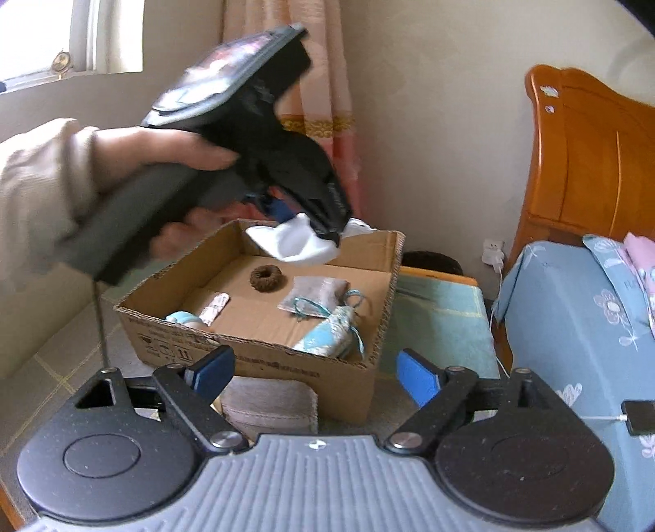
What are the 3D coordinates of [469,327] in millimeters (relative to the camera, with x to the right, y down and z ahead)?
(184, 57, 337)

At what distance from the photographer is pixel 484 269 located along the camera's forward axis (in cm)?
110.3

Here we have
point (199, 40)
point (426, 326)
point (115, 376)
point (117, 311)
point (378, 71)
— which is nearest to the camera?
point (115, 376)

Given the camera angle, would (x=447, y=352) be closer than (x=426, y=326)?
Yes

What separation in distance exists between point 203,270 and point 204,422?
35.9 centimetres

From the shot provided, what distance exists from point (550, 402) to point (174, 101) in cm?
19.5

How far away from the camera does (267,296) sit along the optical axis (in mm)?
377

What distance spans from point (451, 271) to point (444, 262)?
1.92 inches

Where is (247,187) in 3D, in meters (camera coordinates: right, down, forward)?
(-0.038, -0.050, 0.155)

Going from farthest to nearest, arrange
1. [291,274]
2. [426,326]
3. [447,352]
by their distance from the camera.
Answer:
[291,274] > [426,326] > [447,352]

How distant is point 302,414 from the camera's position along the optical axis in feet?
0.690

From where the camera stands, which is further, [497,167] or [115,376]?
[497,167]

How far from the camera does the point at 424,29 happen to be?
2.359 ft

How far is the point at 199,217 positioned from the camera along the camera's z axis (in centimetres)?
13.6

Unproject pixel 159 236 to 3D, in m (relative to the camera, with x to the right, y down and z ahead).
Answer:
(-0.071, -0.020, 0.123)

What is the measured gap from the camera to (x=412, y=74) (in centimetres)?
82.3

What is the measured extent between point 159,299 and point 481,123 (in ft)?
3.502

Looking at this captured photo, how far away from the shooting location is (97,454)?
4.2 cm

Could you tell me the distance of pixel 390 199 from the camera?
3.528 ft

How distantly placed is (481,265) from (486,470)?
4.046 ft

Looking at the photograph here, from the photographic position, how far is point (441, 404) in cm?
7.1

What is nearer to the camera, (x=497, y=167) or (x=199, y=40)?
(x=199, y=40)

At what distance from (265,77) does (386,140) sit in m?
0.988
